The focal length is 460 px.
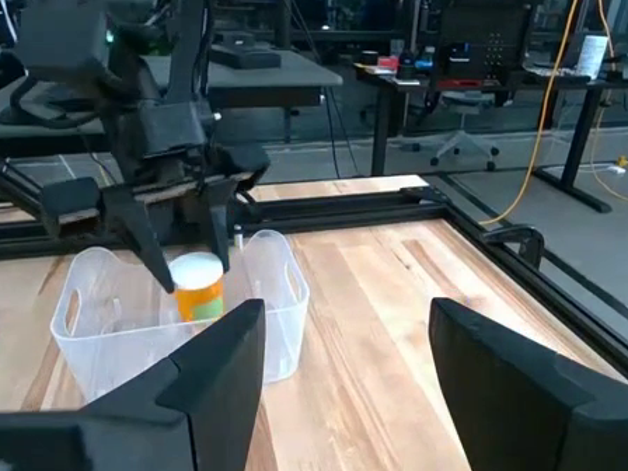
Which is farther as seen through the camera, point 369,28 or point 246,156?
point 369,28

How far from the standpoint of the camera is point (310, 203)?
0.679 meters

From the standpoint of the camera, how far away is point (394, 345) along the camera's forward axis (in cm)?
43.0

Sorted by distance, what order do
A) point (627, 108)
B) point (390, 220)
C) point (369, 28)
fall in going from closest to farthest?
point (390, 220)
point (369, 28)
point (627, 108)

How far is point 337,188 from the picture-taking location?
756 millimetres

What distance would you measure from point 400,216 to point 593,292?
1810 mm

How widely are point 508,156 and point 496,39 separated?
1.555 m

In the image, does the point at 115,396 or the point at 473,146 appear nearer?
the point at 115,396

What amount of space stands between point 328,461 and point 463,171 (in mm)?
3356

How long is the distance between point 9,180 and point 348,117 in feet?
10.592

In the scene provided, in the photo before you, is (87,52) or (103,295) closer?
(87,52)

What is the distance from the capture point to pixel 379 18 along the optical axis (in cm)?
337.3

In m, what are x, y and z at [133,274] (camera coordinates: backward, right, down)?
(-0.510, -0.203, 0.044)

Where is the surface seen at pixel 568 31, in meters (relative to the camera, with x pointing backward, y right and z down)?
(-2.370, 1.337, -1.072)

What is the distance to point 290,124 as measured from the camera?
3.587 metres

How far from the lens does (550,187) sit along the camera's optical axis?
10.377 ft

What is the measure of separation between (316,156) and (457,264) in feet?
9.839

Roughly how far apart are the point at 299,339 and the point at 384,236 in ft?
0.929

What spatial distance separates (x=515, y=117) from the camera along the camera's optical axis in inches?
145.17

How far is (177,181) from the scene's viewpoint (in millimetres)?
361

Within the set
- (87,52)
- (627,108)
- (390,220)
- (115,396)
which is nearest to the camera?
(115,396)

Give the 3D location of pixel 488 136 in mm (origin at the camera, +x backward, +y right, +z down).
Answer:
(-3689, 1422, -805)

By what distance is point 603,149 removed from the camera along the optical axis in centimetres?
395.0
